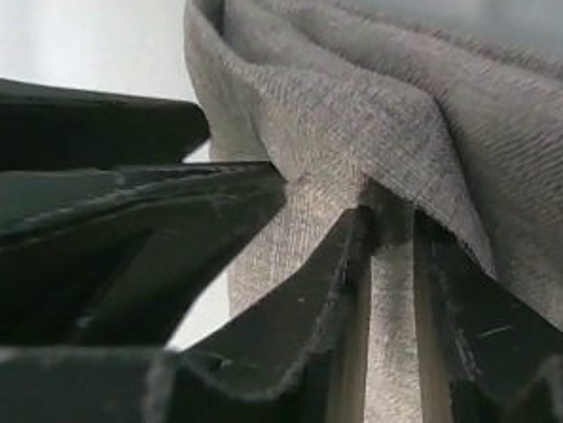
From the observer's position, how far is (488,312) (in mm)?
91

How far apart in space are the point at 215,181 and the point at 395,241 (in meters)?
0.037

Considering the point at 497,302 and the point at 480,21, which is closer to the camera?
the point at 497,302

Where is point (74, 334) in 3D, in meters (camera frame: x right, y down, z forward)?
(-0.034, 0.020, 0.134)

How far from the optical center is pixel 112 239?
13.1 centimetres

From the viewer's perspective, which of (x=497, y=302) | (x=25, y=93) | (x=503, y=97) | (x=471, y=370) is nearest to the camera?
(x=471, y=370)

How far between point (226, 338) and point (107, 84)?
0.669ft

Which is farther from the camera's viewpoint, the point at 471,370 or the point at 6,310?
the point at 6,310

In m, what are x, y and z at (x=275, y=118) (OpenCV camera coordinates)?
(-0.001, -0.019, 0.149)

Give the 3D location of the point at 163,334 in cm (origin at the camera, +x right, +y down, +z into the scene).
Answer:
(-2.3, 2.4, 15.5)

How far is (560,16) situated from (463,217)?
38mm

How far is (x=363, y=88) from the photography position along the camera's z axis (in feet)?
0.434

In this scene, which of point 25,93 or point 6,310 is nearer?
point 6,310

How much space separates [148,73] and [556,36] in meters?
0.154

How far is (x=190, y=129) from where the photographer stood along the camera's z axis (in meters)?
0.174

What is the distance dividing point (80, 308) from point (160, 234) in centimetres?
1.8

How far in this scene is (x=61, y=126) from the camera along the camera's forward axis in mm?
152

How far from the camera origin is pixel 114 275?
0.137 m

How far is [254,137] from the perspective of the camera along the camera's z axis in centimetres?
16.5

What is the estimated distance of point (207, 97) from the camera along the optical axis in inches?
6.92

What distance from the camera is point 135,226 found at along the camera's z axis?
0.134 meters

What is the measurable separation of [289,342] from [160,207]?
58 millimetres

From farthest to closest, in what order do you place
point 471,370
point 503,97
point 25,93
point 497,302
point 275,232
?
1. point 275,232
2. point 25,93
3. point 503,97
4. point 497,302
5. point 471,370
